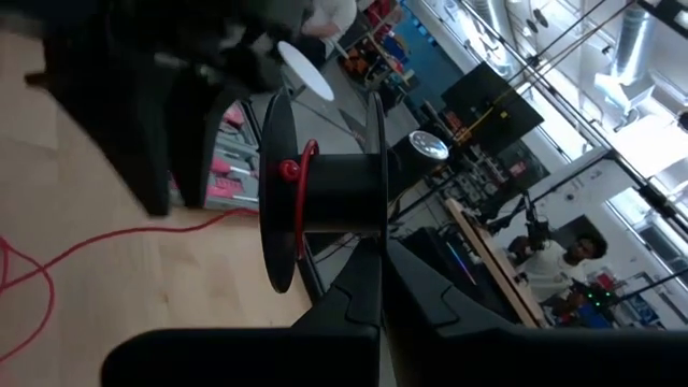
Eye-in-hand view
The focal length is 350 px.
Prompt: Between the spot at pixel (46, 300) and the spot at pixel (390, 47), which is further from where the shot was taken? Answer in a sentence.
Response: In terms of distance to the camera, between the spot at pixel (390, 47) and the spot at pixel (46, 300) the larger belongs to the spot at pixel (390, 47).

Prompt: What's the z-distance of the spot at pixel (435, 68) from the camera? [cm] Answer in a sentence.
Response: The camera is separated from the spot at pixel (435, 68) by 479.4 centimeters.

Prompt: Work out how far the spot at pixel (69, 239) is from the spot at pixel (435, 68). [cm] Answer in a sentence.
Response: Measured in 3D, the distance from the spot at pixel (69, 239) to the spot at pixel (435, 68) is 505.2 centimeters.

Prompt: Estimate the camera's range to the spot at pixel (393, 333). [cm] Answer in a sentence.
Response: The estimated depth of the spot at pixel (393, 333) from the camera is 8.4 centimeters.

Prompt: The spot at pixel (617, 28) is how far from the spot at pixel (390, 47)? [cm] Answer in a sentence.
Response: The straight-line distance between the spot at pixel (390, 47) and the spot at pixel (617, 28) is 260.8 centimeters.

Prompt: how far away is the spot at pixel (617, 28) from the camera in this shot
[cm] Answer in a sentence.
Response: Seen from the camera, the spot at pixel (617, 28) lies at a depth of 333.2 centimeters.

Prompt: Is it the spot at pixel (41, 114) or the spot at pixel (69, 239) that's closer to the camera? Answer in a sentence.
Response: Of the spot at pixel (41, 114) and the spot at pixel (69, 239), the shallower in depth is the spot at pixel (69, 239).

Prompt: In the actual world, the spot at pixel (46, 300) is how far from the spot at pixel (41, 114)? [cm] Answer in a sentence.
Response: A string stretched from the spot at pixel (46, 300) to the spot at pixel (41, 114) would measure 20.0 centimeters.

